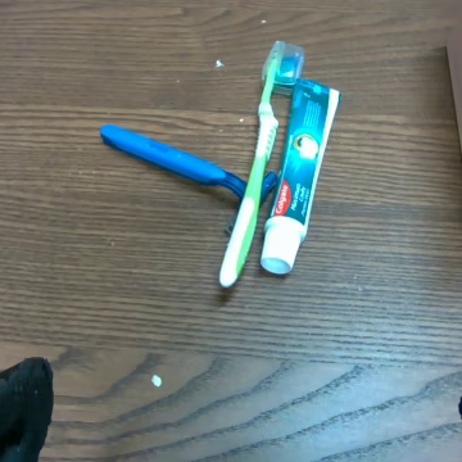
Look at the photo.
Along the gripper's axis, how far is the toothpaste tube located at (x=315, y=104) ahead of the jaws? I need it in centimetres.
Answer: 19.6 cm.
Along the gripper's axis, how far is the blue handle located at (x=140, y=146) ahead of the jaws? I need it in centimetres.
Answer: 16.9 cm.
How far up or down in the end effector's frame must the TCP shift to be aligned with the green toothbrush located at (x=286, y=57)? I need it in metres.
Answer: Up by 0.055 m.
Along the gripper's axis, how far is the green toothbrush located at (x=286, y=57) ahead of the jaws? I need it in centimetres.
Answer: 23.8 cm.
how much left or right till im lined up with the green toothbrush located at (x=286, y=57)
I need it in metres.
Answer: Right by 0.018 m.
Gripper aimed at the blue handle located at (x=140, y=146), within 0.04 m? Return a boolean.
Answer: False
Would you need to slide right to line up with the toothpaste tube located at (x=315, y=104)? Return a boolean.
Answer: True
